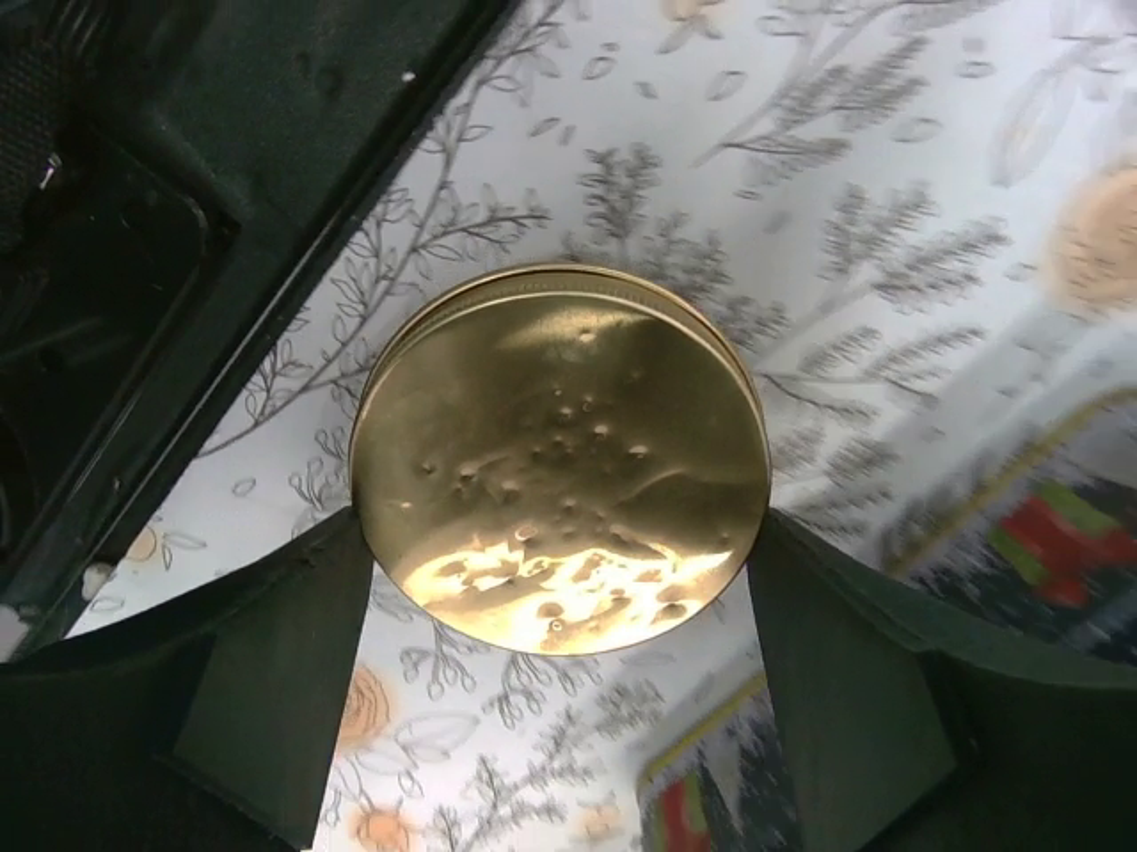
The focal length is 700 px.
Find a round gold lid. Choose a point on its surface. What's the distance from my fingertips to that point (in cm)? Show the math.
Where the fingertips would meet: pixel (562, 523), depth ≈ 14.9 cm
Round gold lid: pixel (562, 471), depth ≈ 12.7 cm
Ahead = object depth - fingertip depth = 12.7 - 14.9 = -2.2 cm
Right of the fingertips ≈ 0.0 cm
Down from the fingertips ≈ -1.2 cm
Total distance = √(ahead² + right² + down²) = √((-2.2)² + 0.0² + (-1.2)²) = 2.5 cm
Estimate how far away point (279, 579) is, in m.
0.10
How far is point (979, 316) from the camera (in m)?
0.14
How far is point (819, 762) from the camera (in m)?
0.11
